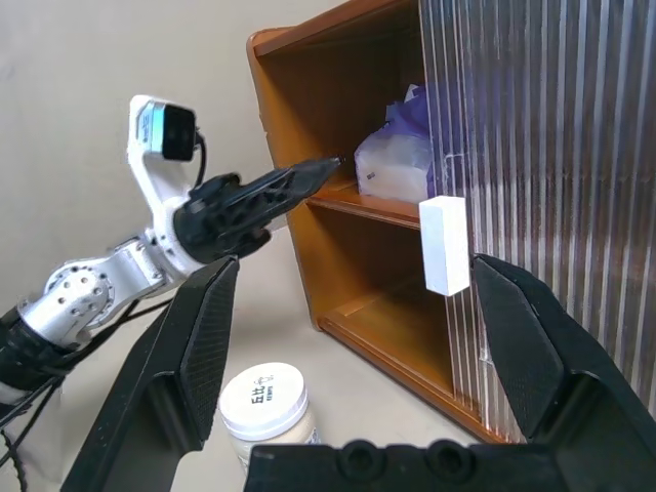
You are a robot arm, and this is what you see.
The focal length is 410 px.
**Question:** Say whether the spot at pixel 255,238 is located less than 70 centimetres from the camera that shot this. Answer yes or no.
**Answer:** yes

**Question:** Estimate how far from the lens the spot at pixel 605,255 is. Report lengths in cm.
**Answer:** 17.9 centimetres, roughly.

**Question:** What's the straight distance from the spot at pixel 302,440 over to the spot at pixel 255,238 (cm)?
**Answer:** About 14.0 centimetres apart.

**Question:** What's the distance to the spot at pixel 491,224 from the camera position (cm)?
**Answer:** It's roughly 22.2 centimetres from the lens.

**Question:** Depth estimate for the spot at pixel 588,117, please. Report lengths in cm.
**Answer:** I'd say 16.5 centimetres.

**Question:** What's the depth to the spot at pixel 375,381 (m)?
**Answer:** Roughly 0.377 metres.

